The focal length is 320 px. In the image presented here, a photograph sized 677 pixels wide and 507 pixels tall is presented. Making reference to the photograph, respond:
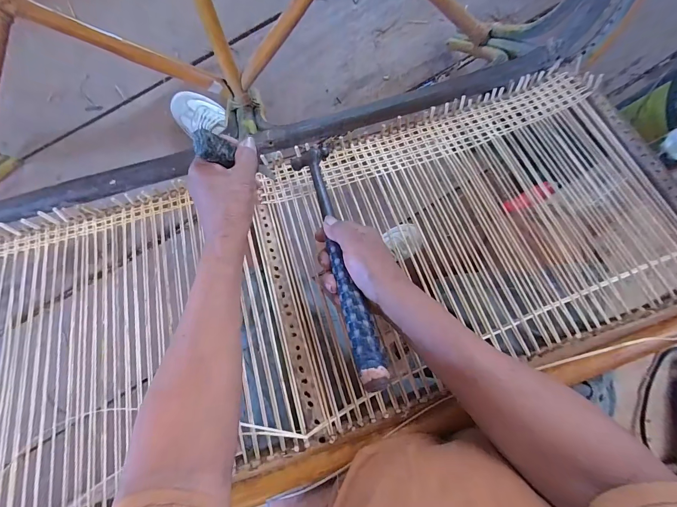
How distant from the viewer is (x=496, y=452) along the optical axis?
273 mm

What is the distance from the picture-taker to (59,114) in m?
0.740

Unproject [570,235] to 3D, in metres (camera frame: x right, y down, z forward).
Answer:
(0.291, -0.023, 0.396)

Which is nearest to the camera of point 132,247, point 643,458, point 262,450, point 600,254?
point 643,458

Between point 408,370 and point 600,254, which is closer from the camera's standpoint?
point 408,370

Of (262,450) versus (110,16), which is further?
(110,16)

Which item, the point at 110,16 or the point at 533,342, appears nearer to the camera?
the point at 533,342

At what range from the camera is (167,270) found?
41.4cm

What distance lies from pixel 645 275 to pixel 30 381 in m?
0.721

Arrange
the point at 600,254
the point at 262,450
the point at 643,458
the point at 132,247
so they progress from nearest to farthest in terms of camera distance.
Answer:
the point at 643,458 → the point at 262,450 → the point at 600,254 → the point at 132,247

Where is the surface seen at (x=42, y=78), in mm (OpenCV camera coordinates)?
(-668, -395, 713)

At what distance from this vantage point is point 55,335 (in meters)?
0.382

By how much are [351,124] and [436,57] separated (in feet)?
1.594

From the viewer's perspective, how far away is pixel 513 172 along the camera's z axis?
439 mm

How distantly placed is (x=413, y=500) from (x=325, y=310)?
19.8 cm

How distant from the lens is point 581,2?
1.503ft

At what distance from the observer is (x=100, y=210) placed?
1.469 feet

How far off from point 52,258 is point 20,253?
46mm

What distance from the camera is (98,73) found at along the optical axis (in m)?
0.727

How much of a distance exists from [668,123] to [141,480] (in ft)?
3.098

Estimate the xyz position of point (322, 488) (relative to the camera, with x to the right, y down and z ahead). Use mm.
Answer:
(-17, 242, 325)

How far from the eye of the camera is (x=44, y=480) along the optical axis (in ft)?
1.052

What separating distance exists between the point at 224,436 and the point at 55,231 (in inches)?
15.40
